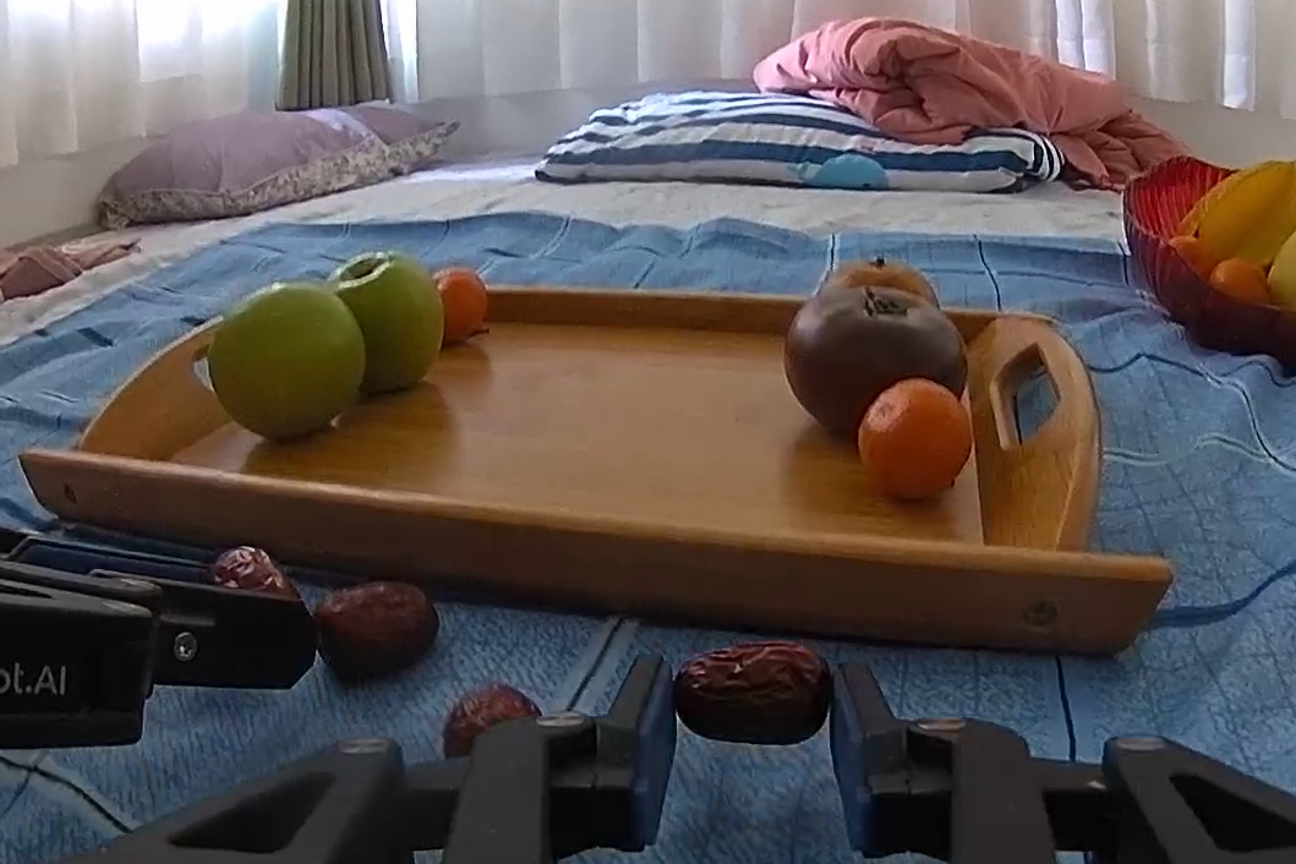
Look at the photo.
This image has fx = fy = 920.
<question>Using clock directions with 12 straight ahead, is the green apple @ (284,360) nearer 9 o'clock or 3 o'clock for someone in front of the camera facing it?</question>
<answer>3 o'clock</answer>
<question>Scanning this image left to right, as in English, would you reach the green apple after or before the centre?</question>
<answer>before</answer>
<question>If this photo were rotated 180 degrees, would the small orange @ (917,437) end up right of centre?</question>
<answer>no</answer>
